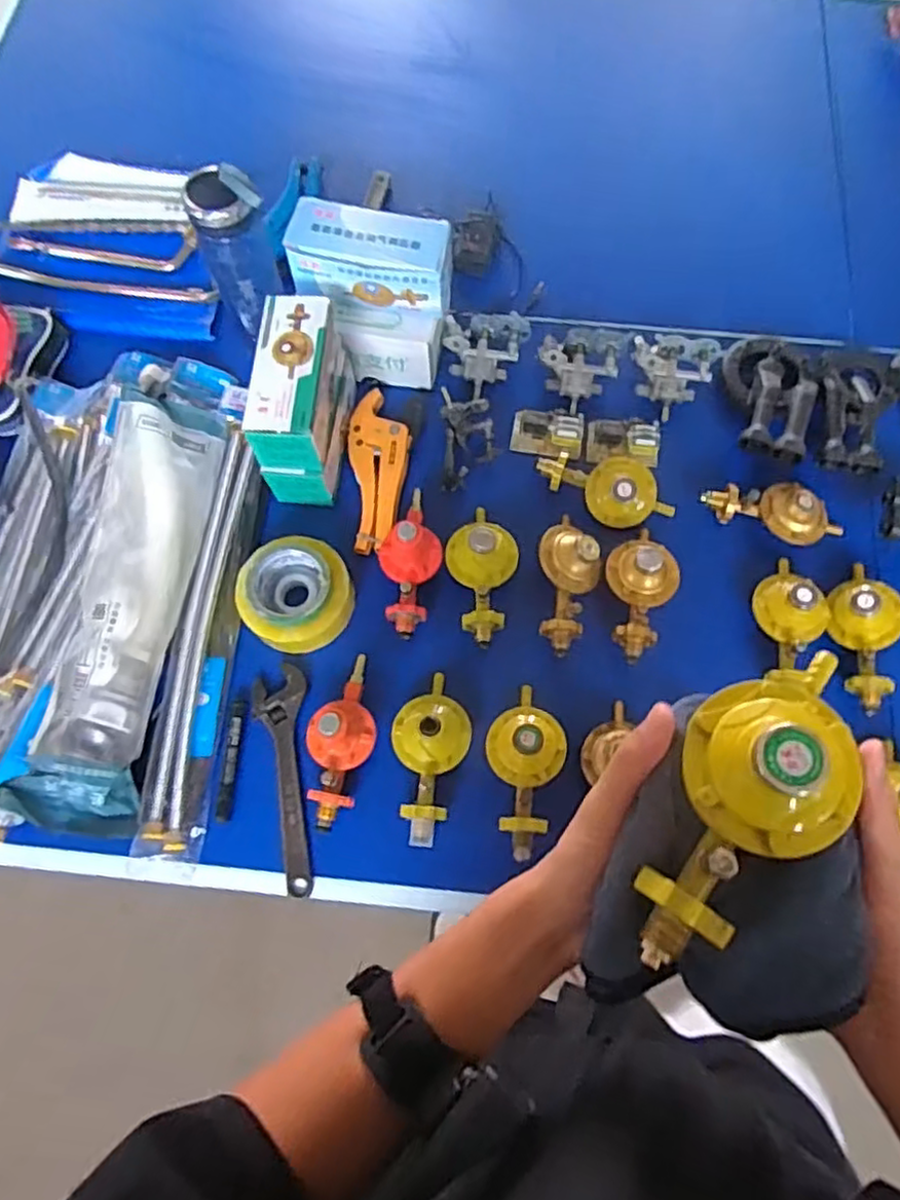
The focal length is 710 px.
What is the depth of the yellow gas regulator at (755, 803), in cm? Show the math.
Edges: (818, 652), (718, 949)
Actual size across the view ≈ 15.0 cm
Size in the image = √((818 − 718)² + (949 − 652)²) = 313 px
Depth = focal length × actual size / size in the image = 710 × 15.0 / 313 = 34.0 cm
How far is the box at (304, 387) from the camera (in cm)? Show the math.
Edges: (316, 296), (281, 502)
Actual size across the view ≈ 24.9 cm
Size in the image = √((316 − 281)² + (502 − 296)²) = 209 px
Depth = focal length × actual size / size in the image = 710 × 24.9 / 209 = 84.6 cm
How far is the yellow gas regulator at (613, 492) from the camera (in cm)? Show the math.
Edges: (536, 461), (673, 513)
Actual size across the view ≈ 17.9 cm
Size in the image = √((673 − 536)² + (513 − 461)²) = 147 px
Depth = focal length × actual size / size in the image = 710 × 17.9 / 147 = 86.5 cm
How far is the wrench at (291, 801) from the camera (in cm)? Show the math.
Edges: (285, 661), (292, 898)
Actual size across the view ≈ 25.7 cm
Size in the image = √((292 − 285)² + (898 − 661)²) = 237 px
Depth = focal length × actual size / size in the image = 710 × 25.7 / 237 = 77.0 cm
